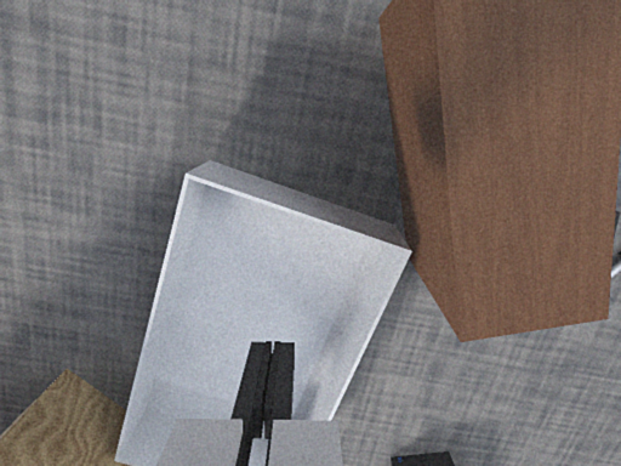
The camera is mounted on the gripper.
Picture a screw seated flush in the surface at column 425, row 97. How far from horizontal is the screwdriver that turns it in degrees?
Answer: About 0°.
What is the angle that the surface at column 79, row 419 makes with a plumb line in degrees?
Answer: About 0°.
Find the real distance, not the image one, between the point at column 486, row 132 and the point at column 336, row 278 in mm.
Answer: About 124 mm.
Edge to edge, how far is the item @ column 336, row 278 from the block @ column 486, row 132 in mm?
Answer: About 5 mm.
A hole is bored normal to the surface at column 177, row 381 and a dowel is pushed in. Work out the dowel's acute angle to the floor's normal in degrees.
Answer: About 0°.
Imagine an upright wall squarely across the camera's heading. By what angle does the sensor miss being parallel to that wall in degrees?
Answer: About 71°.
